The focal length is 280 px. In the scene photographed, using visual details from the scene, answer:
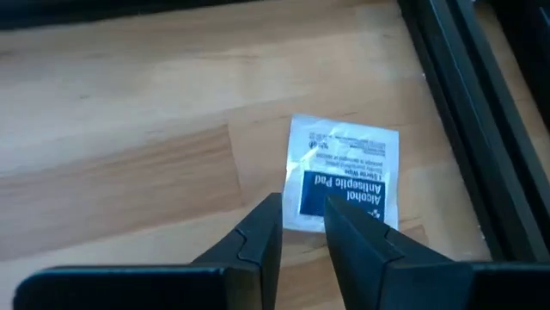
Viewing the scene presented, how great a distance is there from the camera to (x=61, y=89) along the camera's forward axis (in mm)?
122

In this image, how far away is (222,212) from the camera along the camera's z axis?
0.12m

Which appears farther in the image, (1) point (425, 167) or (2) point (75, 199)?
(1) point (425, 167)

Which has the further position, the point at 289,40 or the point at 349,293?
the point at 289,40

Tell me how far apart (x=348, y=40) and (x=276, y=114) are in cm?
5.7

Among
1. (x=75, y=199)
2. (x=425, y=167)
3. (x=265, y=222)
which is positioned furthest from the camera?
(x=425, y=167)

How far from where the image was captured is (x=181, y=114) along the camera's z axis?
12.7 cm

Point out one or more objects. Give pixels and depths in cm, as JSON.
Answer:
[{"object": "antiseptic packet", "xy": [341, 172], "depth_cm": 12.6}]

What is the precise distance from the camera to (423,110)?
0.14 m

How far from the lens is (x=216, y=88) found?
0.431 ft

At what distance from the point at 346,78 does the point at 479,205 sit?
8.7 cm

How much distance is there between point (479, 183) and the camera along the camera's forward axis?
129mm

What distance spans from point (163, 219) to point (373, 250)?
0.287 ft

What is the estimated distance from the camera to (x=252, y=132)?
129 mm

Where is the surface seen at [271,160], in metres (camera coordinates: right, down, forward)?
(-0.004, 0.002, 0.127)

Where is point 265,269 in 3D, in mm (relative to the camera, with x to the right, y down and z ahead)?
(-3, 27, 65)

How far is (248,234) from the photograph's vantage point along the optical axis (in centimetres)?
7.1

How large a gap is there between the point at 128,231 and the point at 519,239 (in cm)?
16.4
